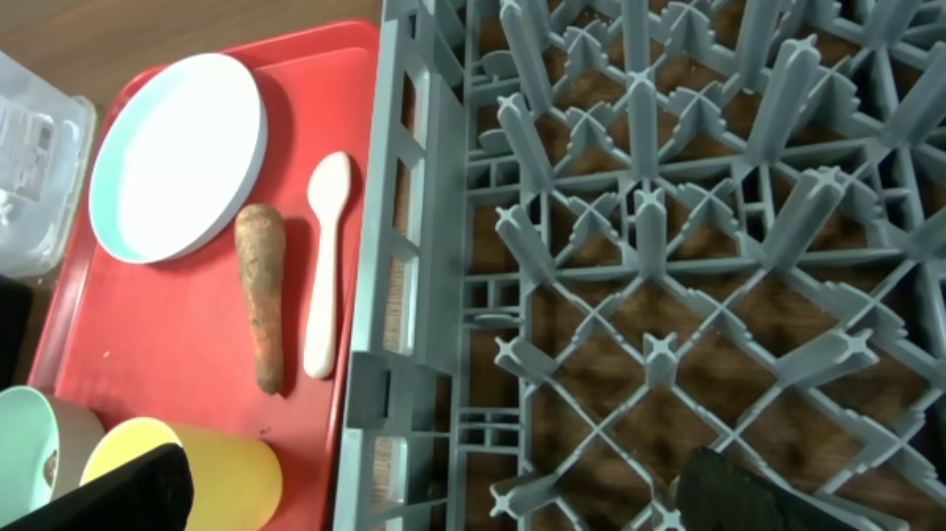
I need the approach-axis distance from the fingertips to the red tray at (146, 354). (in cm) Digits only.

25.7

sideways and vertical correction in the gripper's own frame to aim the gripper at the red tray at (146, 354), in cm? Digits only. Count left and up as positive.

(22.1, -14.0)

